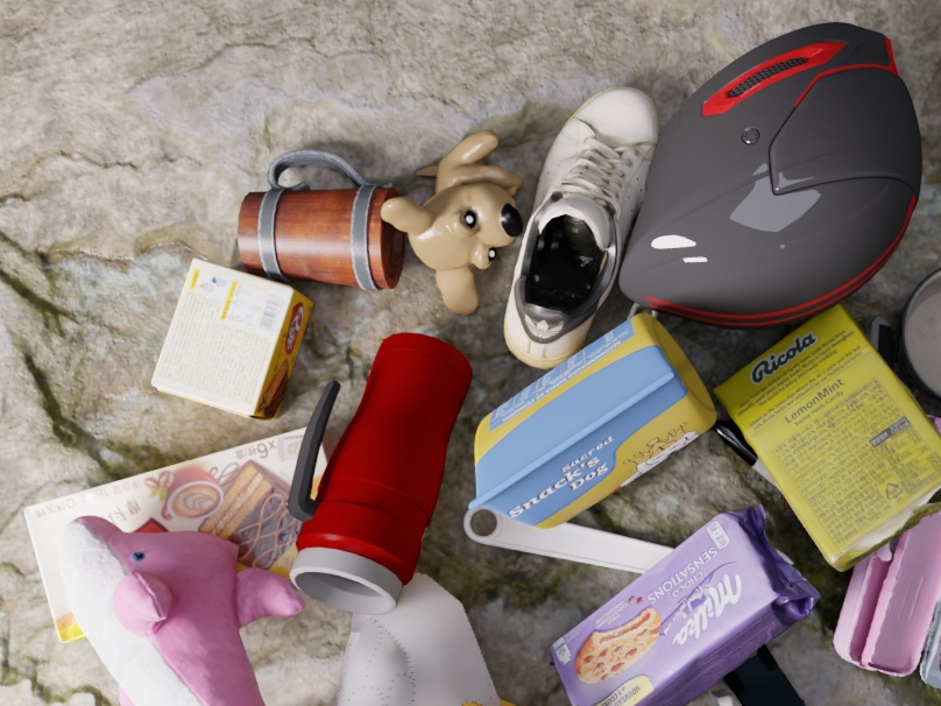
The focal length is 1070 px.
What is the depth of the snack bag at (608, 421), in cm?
75.1
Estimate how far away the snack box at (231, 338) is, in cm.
83.8
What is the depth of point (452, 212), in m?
0.784
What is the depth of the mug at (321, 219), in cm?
84.4
